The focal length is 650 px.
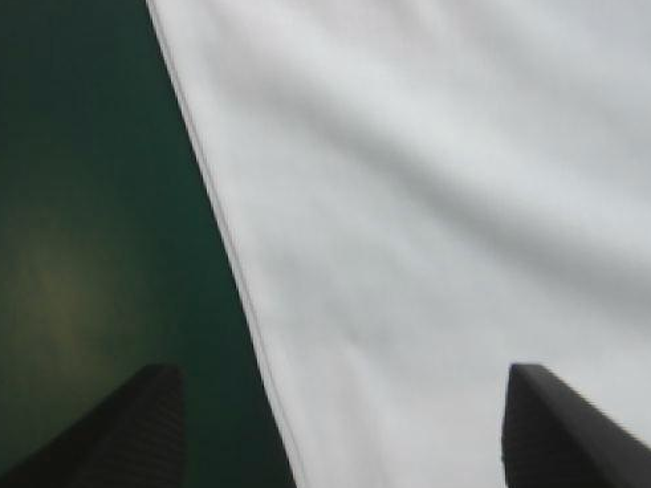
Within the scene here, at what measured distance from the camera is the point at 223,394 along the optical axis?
0.684ft

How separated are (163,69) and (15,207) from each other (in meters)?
0.06

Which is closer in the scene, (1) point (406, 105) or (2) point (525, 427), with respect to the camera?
(2) point (525, 427)

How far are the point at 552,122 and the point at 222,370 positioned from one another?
0.13 meters

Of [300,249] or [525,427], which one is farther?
[300,249]

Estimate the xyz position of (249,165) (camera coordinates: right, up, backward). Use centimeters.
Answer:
(-2.3, 2.4, -19.7)

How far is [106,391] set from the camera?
206 millimetres

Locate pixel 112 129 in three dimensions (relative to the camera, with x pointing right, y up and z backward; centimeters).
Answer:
(-6.3, 3.4, -19.7)

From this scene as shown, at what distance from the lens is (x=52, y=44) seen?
193 mm

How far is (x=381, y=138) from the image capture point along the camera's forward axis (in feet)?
0.64

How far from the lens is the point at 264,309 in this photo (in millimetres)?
204

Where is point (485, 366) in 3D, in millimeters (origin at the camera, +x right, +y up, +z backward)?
(51, -39, -207)

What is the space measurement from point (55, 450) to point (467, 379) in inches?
5.71

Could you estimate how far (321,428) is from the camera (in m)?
0.21

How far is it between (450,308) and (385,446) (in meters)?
0.05

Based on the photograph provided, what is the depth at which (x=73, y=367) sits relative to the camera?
205mm

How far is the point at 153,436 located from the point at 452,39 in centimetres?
14.5

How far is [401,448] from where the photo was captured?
209 mm

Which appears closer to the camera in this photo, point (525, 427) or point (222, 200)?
point (525, 427)

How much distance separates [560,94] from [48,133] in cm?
15.3

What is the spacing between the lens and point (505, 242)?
20.2 cm
